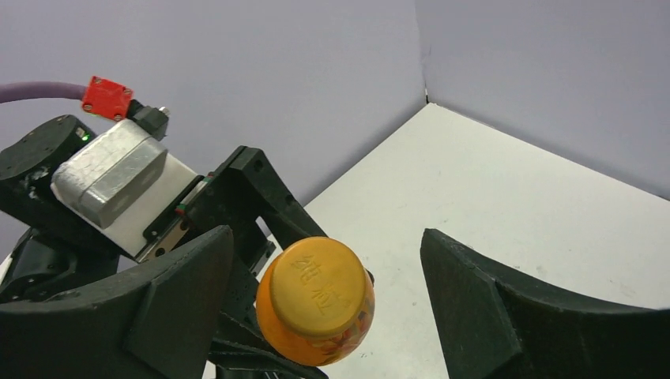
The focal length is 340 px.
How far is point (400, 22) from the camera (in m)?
0.781
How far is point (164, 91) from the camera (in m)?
0.547
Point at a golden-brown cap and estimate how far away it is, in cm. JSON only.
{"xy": [320, 285], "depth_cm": 13.5}
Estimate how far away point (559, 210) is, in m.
0.665
